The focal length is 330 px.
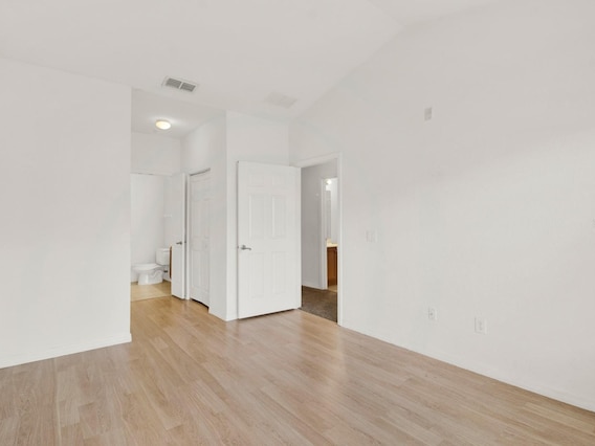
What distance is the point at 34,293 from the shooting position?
3058mm

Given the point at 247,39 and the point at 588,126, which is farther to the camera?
the point at 247,39

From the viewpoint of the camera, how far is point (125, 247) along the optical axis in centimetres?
353

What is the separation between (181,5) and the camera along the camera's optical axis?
9.09 ft

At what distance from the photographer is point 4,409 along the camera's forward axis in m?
2.27

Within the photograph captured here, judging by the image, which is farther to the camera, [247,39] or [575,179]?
[247,39]

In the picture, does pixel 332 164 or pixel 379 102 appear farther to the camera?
pixel 332 164

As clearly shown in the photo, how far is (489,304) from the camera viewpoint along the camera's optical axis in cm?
275

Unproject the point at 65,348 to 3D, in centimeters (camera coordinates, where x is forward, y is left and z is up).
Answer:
(319, 223, -120)

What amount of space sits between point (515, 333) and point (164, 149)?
528cm

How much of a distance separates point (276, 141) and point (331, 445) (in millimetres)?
3801

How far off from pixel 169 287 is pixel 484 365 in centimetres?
538

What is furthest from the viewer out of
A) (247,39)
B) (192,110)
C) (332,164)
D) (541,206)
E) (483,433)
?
(332,164)

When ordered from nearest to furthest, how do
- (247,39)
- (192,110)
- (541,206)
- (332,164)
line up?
(541,206), (247,39), (192,110), (332,164)

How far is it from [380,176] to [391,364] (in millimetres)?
1894

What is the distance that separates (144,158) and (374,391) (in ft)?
15.5

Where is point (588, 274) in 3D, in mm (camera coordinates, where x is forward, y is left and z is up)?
(2268, -1988, -355)

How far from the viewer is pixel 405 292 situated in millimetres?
3369

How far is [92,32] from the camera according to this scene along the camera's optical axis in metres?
2.87

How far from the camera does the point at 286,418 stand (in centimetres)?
216

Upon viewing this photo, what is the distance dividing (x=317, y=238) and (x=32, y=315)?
4.22m

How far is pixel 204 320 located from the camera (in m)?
4.22

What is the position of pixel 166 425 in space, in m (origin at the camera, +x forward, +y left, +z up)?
(2.09, 0.83, -1.28)
